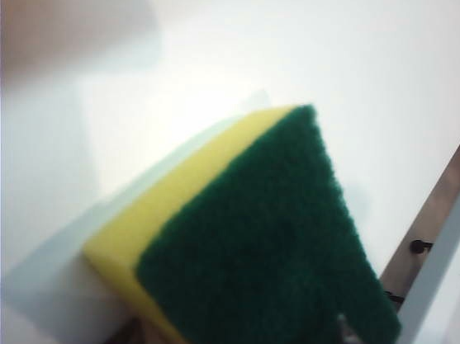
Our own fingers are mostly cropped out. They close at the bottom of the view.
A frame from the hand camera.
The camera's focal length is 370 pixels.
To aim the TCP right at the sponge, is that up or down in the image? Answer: up
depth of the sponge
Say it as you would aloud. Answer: three inches
